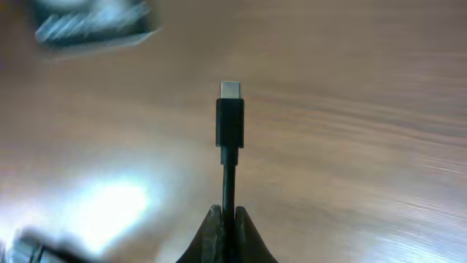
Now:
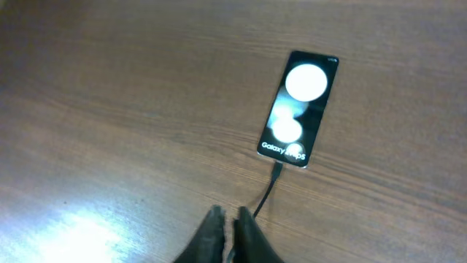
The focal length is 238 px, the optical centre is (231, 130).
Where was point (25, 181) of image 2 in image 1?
[39, 166]
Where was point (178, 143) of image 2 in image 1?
[151, 109]
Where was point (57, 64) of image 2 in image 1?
[32, 55]
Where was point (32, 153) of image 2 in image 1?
[37, 142]
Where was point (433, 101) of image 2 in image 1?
[383, 16]
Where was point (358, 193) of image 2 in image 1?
[314, 126]
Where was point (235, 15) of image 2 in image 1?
out of view
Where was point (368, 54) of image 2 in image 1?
out of view
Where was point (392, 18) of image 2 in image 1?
out of view
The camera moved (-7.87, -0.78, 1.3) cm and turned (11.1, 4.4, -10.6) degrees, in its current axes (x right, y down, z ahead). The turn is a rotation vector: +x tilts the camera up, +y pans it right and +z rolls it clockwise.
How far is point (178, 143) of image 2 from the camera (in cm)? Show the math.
Same point in image 1: (151, 109)
Lens distortion: small
Without the rotation = (151, 109) rotated by (-11.1, -4.4, 10.6) degrees = (132, 139)
Parallax in x = 132 - 178 = -46 px
Pixels from centre = 132 - 231 = -99 px
Depth = (focal length · move right - pixels from centre · move ahead) / parallax = (238 · (-7.87) - (-99) · 1.3) / (-46) = (-1873.06 - (-128.7)) / (-46) = -1744.36 / (-46) = 37.9 cm
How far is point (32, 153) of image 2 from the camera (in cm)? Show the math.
Same point in image 1: (37, 142)
Lens distortion: small
Without the rotation = (37, 142) rotated by (-11.1, -4.4, 10.6) degrees = (-2, 150)
Parallax in x = -2 - 32 = -34 px
Pixels from centre = -2 - 231 = -233 px
Depth = (focal length · move right - pixels from centre · move ahead) / parallax = (238 · (-7.87) - (-233) · 1.3) / (-34) = (-1873.06 - (-302.9)) / (-34) = -1570.16 / (-34) = 46.2 cm
